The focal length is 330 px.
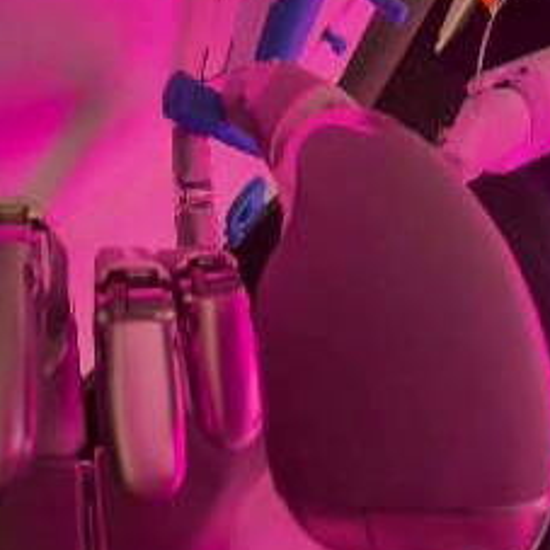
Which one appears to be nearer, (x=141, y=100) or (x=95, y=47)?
(x=95, y=47)

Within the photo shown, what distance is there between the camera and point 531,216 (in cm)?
176.4

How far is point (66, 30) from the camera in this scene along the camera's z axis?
8.2cm

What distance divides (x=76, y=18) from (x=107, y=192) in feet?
0.28

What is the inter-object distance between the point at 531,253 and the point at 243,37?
85.58 inches

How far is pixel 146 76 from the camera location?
127 millimetres

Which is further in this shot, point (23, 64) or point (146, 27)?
point (146, 27)

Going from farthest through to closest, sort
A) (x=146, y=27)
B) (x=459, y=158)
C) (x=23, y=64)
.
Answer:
(x=459, y=158) → (x=146, y=27) → (x=23, y=64)

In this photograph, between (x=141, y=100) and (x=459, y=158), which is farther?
(x=459, y=158)

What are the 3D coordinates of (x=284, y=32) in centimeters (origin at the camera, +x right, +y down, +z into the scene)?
(0.6, -9.6, 14.3)

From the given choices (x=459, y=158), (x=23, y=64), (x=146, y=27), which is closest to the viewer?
(x=23, y=64)

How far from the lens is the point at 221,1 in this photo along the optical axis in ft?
0.38

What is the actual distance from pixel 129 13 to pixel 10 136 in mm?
58

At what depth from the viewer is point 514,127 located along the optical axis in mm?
344

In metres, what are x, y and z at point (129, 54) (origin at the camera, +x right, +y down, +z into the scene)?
(-0.059, -0.070, 0.111)

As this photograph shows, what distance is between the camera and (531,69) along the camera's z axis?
33.9 cm

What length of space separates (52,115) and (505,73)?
0.51 metres

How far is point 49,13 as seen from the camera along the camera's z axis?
0.07 m

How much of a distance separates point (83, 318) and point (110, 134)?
12.6 cm

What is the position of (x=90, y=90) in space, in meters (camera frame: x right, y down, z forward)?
(-0.073, -0.057, 0.107)

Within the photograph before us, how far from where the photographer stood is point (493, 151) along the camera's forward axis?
359mm

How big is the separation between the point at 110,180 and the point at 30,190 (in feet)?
0.15

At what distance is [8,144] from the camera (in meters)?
0.09
